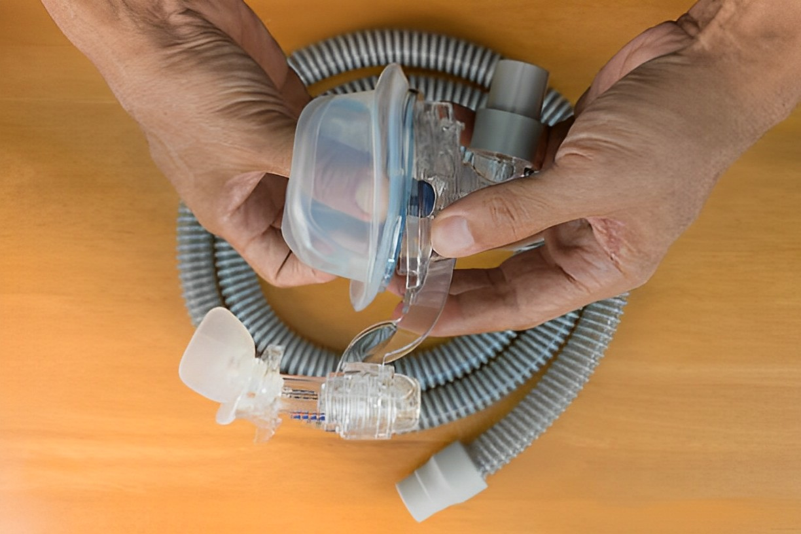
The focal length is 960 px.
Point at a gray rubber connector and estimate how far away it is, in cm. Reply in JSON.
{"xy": [512, 111], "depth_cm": 49.7}
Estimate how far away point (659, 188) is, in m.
0.456
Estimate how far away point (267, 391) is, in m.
0.456
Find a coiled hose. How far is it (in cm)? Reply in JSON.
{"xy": [459, 356], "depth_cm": 58.2}
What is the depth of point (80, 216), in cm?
59.0
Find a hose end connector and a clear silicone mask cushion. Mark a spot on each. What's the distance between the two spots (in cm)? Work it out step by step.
Hose end connector: pixel (442, 482), depth: about 56.1 cm
Clear silicone mask cushion: pixel (351, 185), depth: about 39.2 cm
Offset across the image: about 16.5 cm
Depth offset = 56.1 - 39.2 = 16.9 cm
Total distance = sqrt(offset across the image^2 + depth offset^2) = sqrt(16.5^2 + 16.9^2) = 23.6 cm
